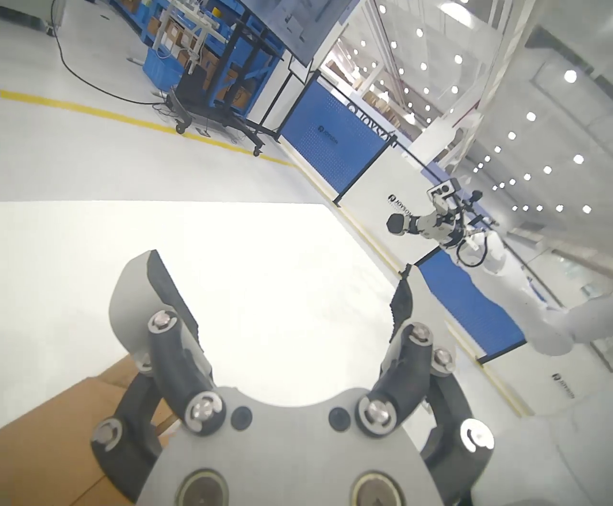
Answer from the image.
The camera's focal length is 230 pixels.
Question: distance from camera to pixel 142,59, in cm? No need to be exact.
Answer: 252 centimetres

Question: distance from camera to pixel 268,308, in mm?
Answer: 380 millimetres

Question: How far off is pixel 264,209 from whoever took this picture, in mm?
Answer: 597 millimetres

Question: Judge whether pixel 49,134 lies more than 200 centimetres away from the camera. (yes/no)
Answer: no

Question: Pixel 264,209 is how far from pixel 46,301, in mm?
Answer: 463 millimetres

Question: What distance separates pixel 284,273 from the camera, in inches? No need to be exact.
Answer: 19 inches

